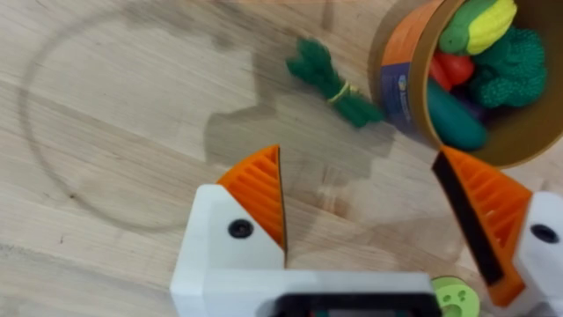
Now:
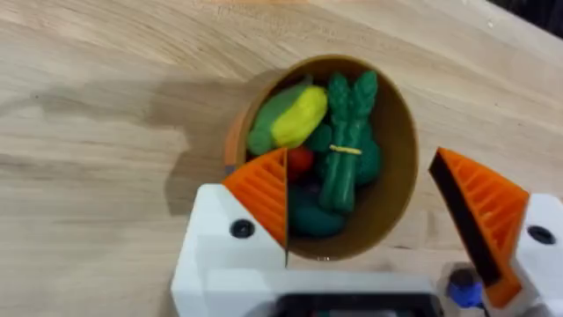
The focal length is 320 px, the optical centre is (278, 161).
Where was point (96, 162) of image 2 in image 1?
[306, 30]
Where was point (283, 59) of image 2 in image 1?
out of view
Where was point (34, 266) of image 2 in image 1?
[241, 100]
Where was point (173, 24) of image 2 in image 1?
out of view
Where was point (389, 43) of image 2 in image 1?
out of view
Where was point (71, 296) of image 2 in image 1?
[258, 133]
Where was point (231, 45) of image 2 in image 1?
out of view
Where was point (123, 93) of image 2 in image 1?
out of view
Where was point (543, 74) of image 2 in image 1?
out of view
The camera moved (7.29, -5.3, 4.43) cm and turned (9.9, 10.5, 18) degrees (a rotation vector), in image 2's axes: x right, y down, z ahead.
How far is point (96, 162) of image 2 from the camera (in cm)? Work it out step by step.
Match in image 1: (306, 30)
Lens distortion: small
Without the rotation = (306, 30) rotated by (-9.9, -10.5, -18) degrees = (216, 96)
Disparity in x = 216 − 96 = 120 px
Pixels from centre = 216 − 278 = -62 px
Depth = (focal length × move right − pixels from centre × move ahead) / disparity = (320 × 7.29 − (-62) × 4.43) / 120 = (2332.8 − (-274.66)) / 120 = 2607.46 / 120 = 21.7 cm
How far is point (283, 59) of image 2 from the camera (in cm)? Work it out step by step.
Match in image 1: out of view, so can't triangulate
Depth ≈ 27.4 cm
